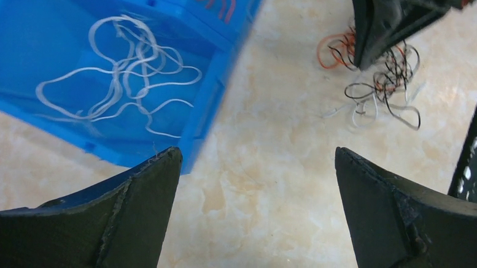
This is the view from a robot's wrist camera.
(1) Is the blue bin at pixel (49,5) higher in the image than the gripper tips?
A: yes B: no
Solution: A: yes
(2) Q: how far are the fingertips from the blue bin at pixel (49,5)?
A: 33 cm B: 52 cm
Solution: A: 33 cm
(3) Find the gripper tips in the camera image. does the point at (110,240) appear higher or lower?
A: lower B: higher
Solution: A: lower
